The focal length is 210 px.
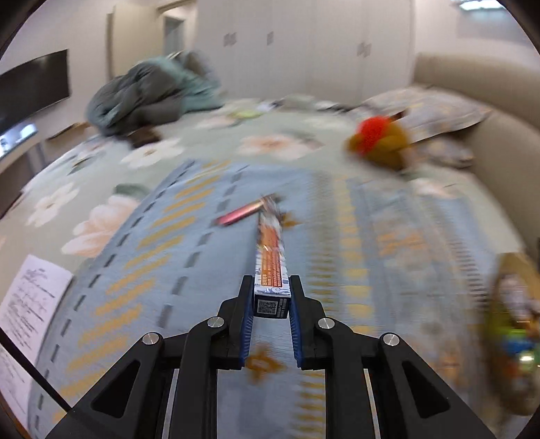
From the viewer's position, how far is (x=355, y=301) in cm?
21.3

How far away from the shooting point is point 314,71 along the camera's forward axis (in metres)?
1.623

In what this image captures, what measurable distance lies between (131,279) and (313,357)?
0.241 m

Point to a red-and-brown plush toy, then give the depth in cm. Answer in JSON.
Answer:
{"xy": [380, 141], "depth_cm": 44.1}

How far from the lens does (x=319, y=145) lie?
0.583 metres

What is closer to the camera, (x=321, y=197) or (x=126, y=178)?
(x=321, y=197)

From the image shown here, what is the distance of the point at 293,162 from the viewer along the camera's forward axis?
47.7 cm

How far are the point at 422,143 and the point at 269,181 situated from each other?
2.021 feet

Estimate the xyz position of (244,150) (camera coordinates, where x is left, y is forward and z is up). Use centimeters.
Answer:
(6.4, 52.3, 17.5)

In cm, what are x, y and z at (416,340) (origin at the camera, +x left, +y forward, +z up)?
(-16.3, 16.7, -13.2)

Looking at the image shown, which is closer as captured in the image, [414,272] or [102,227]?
[414,272]

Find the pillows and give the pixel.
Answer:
(443, 110)

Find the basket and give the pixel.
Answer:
(505, 273)

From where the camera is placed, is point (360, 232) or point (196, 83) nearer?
point (360, 232)

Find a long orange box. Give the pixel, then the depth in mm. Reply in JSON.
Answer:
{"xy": [271, 270], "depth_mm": 123}

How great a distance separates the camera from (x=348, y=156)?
542 millimetres

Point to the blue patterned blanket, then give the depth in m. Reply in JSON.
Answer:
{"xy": [210, 273], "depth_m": 0.234}

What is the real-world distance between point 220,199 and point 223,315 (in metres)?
0.275

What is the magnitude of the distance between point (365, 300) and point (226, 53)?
7.456 ft

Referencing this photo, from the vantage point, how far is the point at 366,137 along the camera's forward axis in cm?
47.7

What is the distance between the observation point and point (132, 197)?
350mm

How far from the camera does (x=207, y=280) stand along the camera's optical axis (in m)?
0.227
